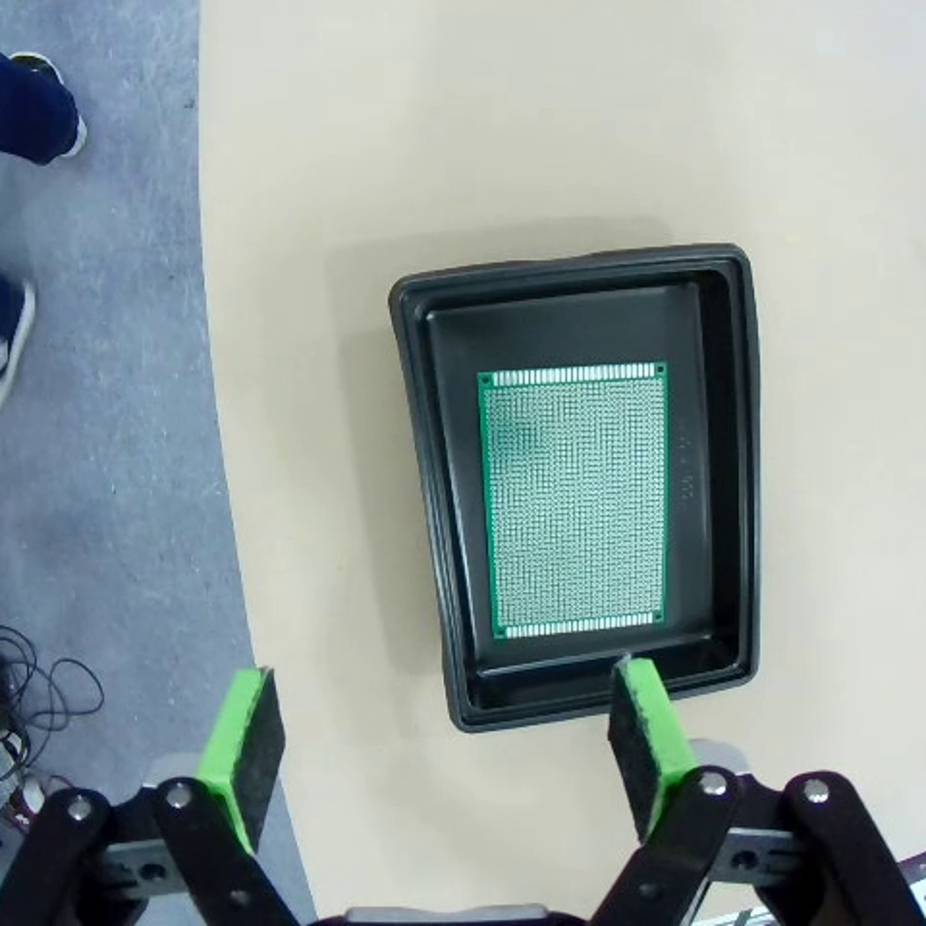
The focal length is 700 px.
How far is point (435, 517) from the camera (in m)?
0.26
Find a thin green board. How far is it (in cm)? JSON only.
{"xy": [571, 435], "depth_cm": 28.4}
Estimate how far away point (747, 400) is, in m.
0.26
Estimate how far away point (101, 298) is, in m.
1.08
